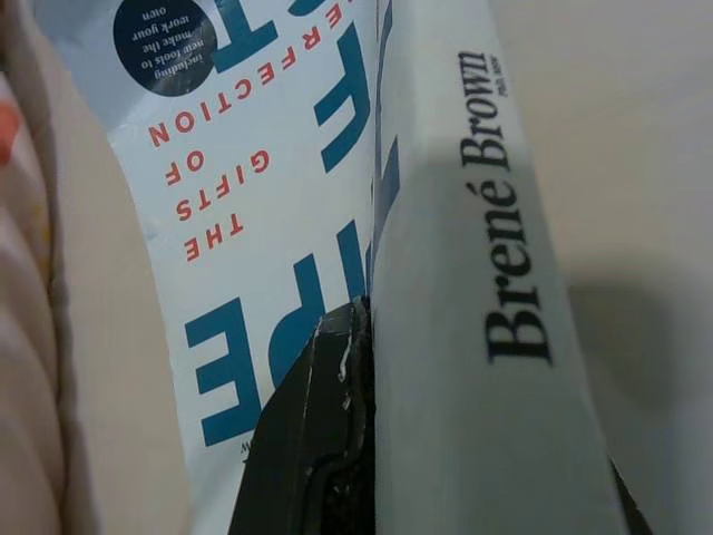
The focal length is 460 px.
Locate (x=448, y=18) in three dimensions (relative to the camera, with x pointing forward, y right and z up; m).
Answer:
(0.075, 0.015, 0.042)

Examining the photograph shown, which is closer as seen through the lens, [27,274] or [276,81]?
[276,81]

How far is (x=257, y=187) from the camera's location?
0.426 feet

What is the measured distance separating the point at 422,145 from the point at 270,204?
2.74 inches

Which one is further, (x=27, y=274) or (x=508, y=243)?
(x=27, y=274)

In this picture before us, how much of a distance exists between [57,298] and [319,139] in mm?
146

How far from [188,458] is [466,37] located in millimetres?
126

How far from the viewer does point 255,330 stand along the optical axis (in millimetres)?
121

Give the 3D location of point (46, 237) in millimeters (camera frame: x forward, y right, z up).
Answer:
(205, -140, 14)

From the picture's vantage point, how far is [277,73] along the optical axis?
0.433ft

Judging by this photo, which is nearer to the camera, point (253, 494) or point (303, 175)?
point (253, 494)

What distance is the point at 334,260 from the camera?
0.112 metres

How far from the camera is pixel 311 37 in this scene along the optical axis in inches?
4.99

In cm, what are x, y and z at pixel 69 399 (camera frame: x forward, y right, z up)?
(18.0, -11.4, -5.2)

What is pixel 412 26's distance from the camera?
0.076 meters

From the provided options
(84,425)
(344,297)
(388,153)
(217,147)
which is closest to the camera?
(388,153)

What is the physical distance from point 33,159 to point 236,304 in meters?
0.167

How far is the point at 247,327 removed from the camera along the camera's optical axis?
0.123 m

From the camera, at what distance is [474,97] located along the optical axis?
0.067m

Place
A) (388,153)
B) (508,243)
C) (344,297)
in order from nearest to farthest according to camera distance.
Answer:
(508,243) < (388,153) < (344,297)

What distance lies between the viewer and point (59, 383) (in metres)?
0.187

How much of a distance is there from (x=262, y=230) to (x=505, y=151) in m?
0.077
